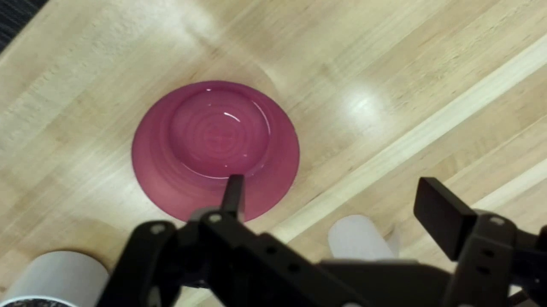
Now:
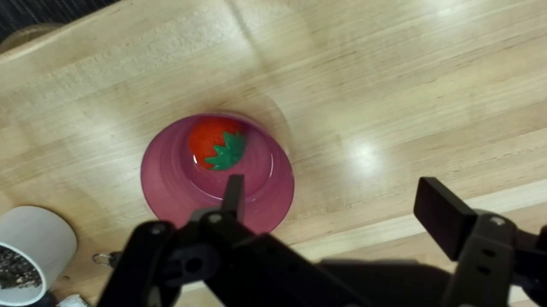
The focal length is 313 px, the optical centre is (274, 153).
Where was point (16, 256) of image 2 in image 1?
[52, 304]
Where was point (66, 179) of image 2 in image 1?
[71, 214]
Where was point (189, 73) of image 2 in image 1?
[147, 56]
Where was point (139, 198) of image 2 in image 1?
[149, 206]
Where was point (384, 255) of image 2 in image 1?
[411, 173]
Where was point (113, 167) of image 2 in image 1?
[111, 185]
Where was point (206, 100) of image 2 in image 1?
[175, 79]
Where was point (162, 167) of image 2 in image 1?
[158, 165]
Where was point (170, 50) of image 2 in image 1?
[117, 39]
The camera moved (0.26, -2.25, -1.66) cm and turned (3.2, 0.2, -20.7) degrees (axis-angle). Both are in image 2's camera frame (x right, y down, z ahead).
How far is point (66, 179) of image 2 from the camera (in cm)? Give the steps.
Match in image 1: (71, 214)
Lens distortion: small
Without the rotation = (71, 214) rotated by (-3.2, -0.2, 20.7) degrees = (57, 155)
Disparity in y = 155 - 179 = -24 px
Pixels from centre = 155 - 153 = 2 px
Depth = (focal length · move down - pixels from centre · move ahead) / disparity = (313 · (-2.25) - 2 · (-1.66)) / (-24) = (-704.25 - (-3.32)) / (-24) = -700.93 / (-24) = 29.2 cm
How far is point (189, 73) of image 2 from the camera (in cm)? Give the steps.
Match in image 1: (147, 56)
Lens distortion: small
Without the rotation = (147, 56) rotated by (-3.2, -0.2, 20.7) degrees = (187, 37)
Disparity in y = 37 - 73 = -36 px
Pixels from centre = 37 - 153 = -116 px
Depth = (focal length · move down - pixels from centre · move ahead) / disparity = (313 · (-2.25) - (-116) · (-1.66)) / (-36) = (-704.25 - 192.56) / (-36) = -896.81 / (-36) = 24.9 cm
